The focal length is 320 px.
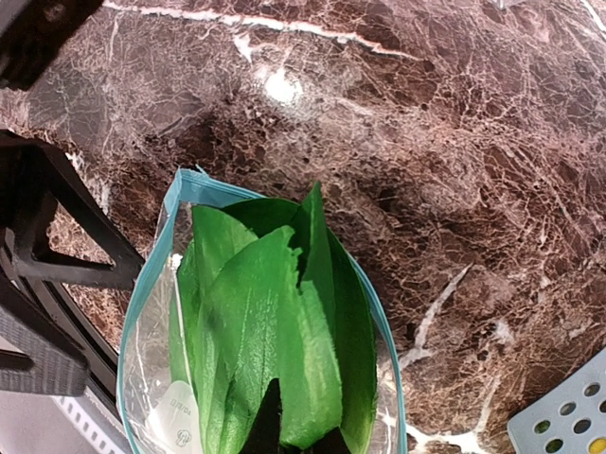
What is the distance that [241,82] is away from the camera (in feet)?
0.492

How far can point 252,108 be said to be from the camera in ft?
0.490

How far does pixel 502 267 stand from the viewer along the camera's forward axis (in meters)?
0.125

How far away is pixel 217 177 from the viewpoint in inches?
6.16

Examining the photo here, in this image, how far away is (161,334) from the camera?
5.27 inches

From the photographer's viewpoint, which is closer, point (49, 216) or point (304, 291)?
point (304, 291)

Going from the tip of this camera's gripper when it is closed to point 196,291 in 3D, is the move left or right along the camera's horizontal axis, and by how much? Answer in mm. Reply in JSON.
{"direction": "left", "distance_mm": 39}

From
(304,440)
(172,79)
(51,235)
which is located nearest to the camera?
(304,440)

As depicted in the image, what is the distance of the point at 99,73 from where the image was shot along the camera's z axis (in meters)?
0.176

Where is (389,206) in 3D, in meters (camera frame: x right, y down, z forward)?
(0.041, -0.009, 0.137)

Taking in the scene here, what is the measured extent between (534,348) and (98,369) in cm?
27.3

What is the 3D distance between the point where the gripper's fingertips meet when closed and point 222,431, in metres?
0.033

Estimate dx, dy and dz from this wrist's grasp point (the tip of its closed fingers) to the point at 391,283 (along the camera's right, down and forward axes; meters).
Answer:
(0.043, -0.027, 0.045)

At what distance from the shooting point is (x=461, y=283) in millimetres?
130

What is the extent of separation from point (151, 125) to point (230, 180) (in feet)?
0.201

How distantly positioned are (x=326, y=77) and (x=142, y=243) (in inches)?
5.23

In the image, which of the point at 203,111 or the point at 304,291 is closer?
the point at 304,291

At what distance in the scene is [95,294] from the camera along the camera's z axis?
186mm

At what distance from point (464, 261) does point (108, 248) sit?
155mm

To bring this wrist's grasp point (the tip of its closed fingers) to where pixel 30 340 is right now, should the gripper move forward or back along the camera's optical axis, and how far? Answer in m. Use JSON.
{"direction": "back", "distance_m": 0.032}

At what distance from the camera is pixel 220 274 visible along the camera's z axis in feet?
0.353

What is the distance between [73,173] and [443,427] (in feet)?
0.724

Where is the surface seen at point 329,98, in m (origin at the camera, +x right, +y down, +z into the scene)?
(0.016, -0.059, 0.140)

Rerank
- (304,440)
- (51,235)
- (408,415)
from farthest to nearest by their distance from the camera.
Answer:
(51,235)
(408,415)
(304,440)

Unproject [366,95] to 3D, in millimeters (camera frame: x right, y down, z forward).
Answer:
(33, -60, 136)
